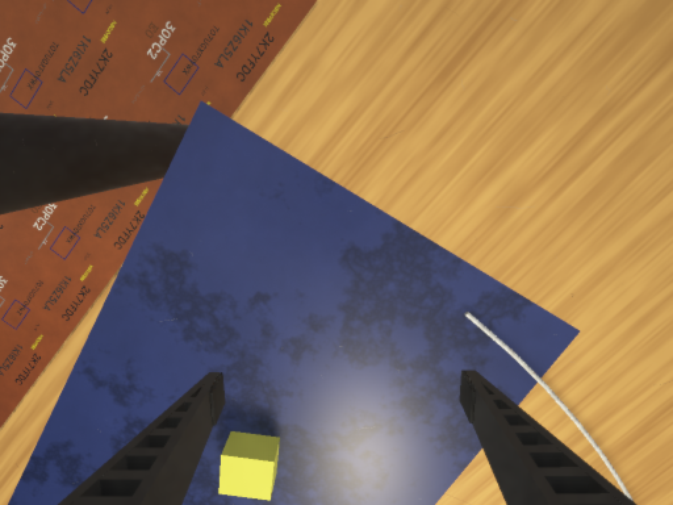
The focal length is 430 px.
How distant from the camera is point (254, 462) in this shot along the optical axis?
307mm

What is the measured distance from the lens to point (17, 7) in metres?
1.062

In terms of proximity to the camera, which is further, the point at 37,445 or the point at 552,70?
the point at 37,445

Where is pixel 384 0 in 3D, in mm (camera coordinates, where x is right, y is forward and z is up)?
(28, 250, 147)

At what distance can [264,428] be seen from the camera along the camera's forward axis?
330mm

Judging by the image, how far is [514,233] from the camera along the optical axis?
283 mm

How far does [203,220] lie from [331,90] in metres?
0.119

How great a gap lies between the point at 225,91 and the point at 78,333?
916 millimetres

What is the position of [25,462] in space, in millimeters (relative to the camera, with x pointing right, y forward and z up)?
(-252, 347, -170)

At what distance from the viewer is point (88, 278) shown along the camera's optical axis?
4.085 feet

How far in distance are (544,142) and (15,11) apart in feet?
4.374

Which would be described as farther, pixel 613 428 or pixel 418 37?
pixel 613 428

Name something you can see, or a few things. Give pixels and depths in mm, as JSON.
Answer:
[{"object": "block", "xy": [249, 466], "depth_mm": 308}]

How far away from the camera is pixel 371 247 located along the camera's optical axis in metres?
0.289

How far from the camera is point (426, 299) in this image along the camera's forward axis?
297 mm

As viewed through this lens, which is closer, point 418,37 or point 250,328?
point 418,37

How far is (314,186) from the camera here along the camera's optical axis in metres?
0.279

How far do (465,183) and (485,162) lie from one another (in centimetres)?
1.7
